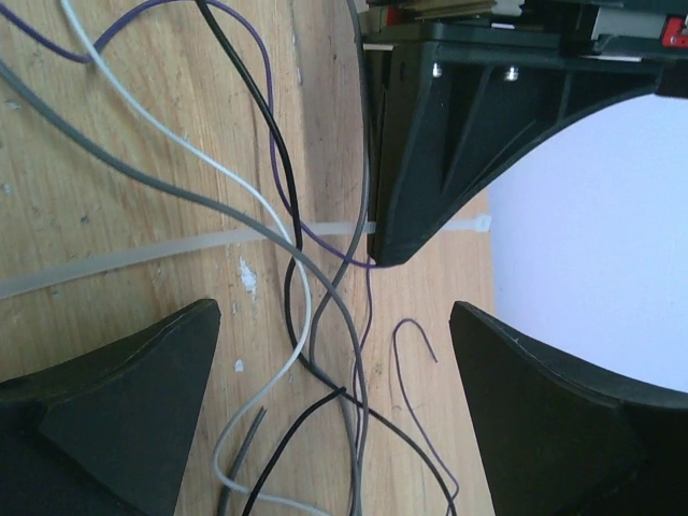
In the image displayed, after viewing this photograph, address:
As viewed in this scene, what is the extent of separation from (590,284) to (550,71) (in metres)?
0.48

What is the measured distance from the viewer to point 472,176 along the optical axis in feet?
0.54

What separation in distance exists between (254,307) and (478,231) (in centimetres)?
38.8

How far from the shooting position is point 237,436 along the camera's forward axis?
0.17 meters

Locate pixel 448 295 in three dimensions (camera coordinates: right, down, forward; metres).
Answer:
(0.097, 0.033, 0.402)

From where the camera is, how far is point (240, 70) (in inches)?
6.81

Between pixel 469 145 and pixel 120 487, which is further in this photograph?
pixel 469 145

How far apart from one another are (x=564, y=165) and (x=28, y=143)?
1.894ft

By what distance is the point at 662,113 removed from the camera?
0.49m

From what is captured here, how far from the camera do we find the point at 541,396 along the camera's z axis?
0.280 feet

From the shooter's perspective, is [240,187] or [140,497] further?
[240,187]

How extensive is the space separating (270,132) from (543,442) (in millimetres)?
160

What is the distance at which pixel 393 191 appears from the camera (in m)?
0.15

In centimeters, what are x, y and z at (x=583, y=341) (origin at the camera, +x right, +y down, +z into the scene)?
(31.8, 10.8, 56.3)

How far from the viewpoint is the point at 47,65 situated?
11.3cm

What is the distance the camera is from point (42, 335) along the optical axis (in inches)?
4.32

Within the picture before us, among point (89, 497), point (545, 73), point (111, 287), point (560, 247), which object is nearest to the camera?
point (89, 497)
